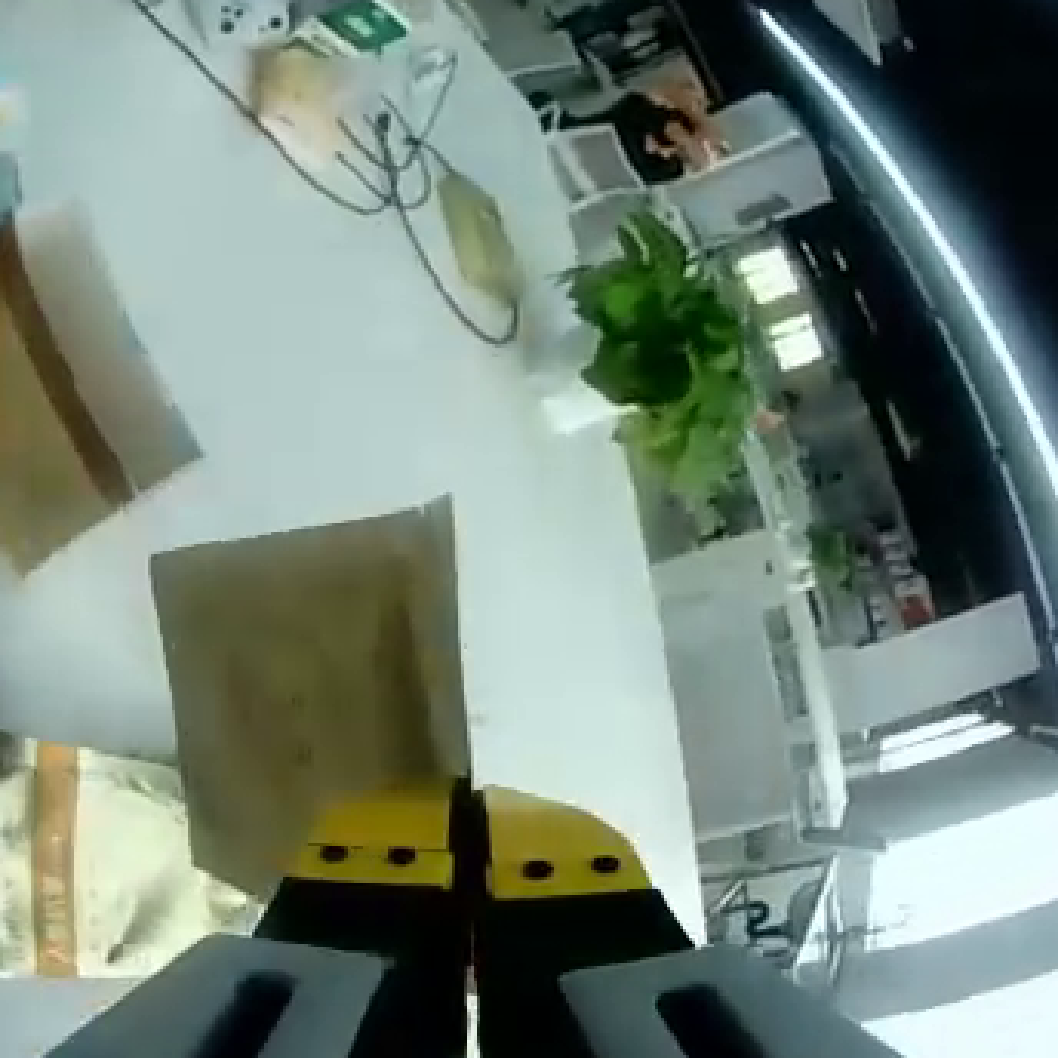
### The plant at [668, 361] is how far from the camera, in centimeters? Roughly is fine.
79cm

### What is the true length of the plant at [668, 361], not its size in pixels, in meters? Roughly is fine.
0.30m

